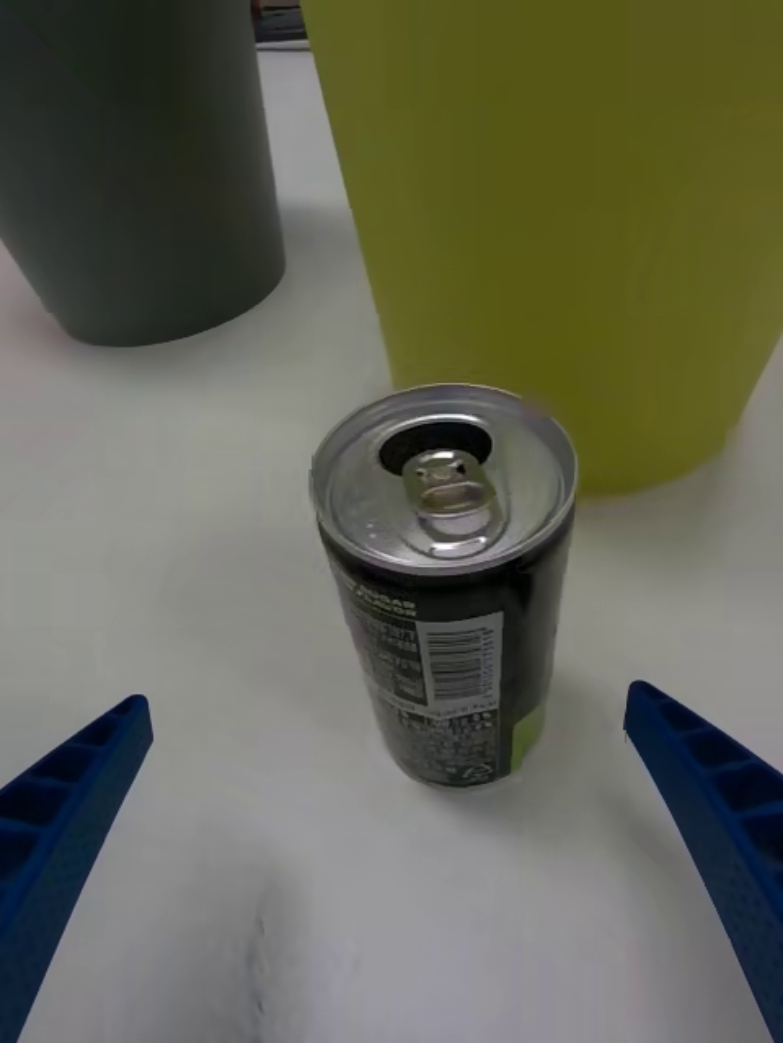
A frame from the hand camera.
distant one of the gray bin seen at (141, 163), the green bin seen at (571, 211):
gray bin
the can distance from lens (millimeters):
110
width (the can) (millimeters):
45
